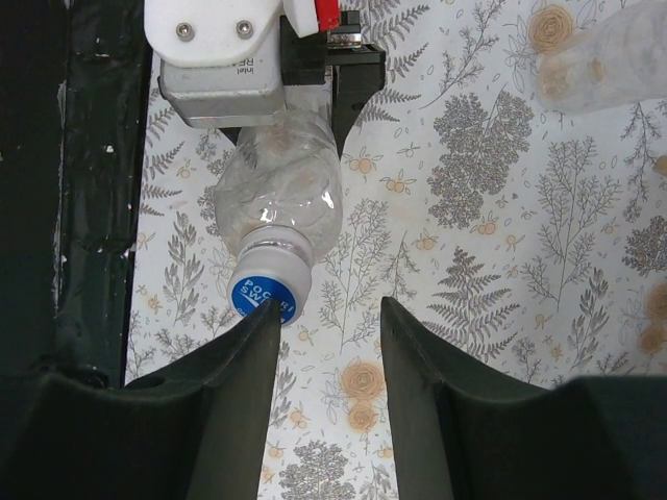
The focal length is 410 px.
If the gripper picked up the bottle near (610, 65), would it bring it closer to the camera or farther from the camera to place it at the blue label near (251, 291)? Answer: closer
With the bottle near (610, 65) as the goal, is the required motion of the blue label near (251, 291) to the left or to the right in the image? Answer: right
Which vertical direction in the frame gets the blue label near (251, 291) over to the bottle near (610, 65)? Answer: up
